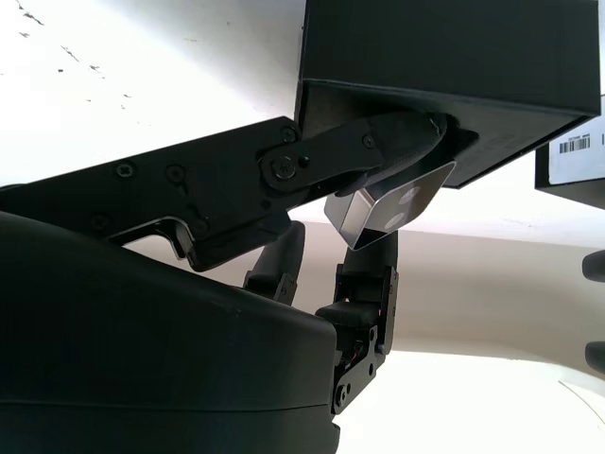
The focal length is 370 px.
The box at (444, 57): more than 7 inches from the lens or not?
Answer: no
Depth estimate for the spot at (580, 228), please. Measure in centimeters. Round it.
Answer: approx. 56 centimeters
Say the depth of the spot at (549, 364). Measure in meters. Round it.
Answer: approx. 0.87 meters
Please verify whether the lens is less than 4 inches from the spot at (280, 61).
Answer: no
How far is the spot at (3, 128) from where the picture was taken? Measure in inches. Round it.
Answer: approx. 11 inches
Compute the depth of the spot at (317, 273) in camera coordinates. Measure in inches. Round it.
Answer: approx. 38 inches
